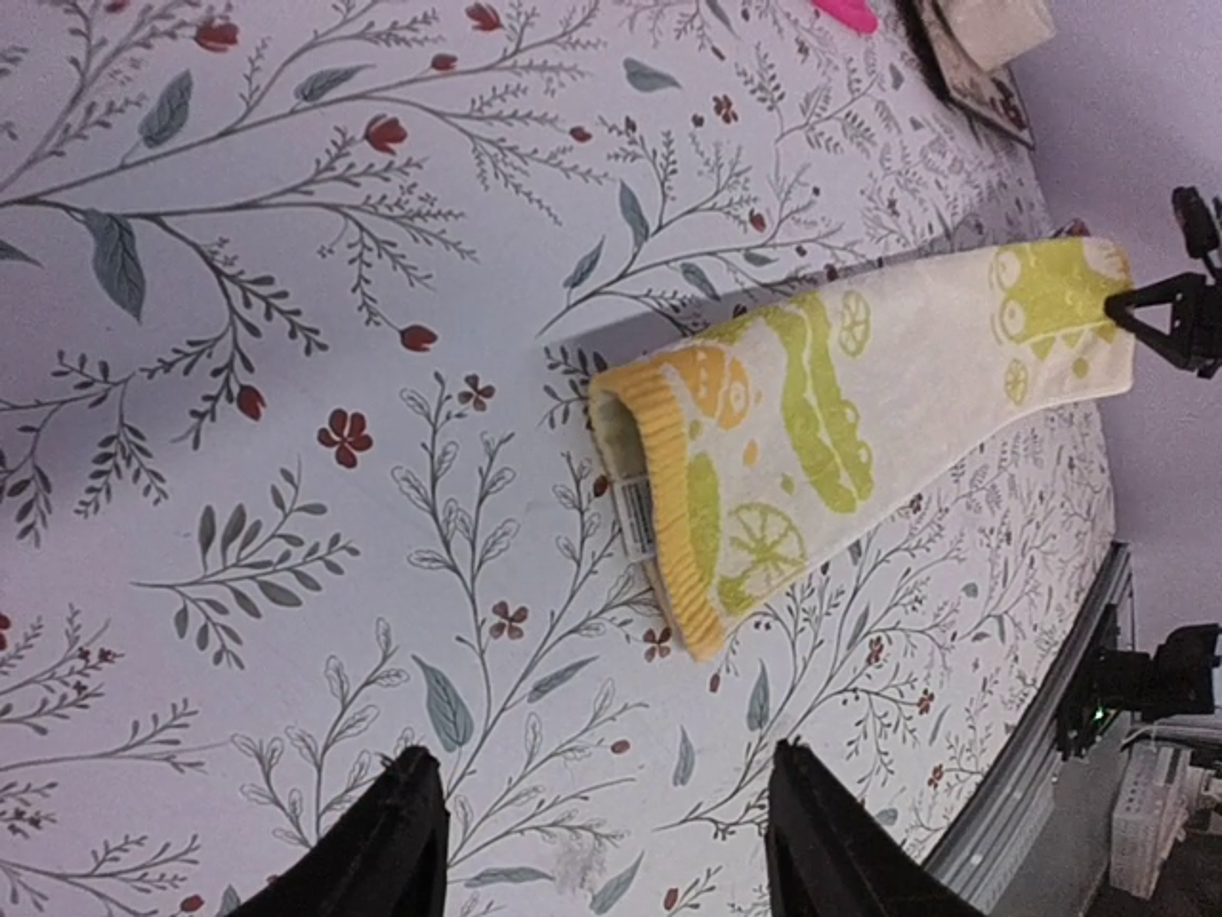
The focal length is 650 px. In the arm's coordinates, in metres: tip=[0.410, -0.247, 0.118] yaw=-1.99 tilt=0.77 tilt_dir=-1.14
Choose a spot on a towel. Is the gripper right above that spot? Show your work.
Towel: at (760, 440)
Spot straight below the gripper: (409, 650)
Gap right in the picture ≈ 0.140 m
Gap up in the picture ≈ 0.073 m
Picture right, in the arm's axes = (cos(yaw), sin(yaw)) = (cos(-1.99), sin(-1.99)) = (-0.407, -0.913)
Picture up, in the arm's axes = (-sin(yaw), cos(yaw)) = (0.913, -0.407)
Move = gap right · picture right + gap up · picture up = 0.140 · (-0.407, -0.913) + 0.073 · (0.913, -0.407) = (0.010, -0.158) m
New position = tip + move = (0.410, -0.247) + (0.010, -0.158) = (0.420, -0.405) m
Length of the move = √(0.010² + (-0.158)²) = 0.158 m
Lined up (within 0.02 m)? 0.158 ≥ 0.02, so no
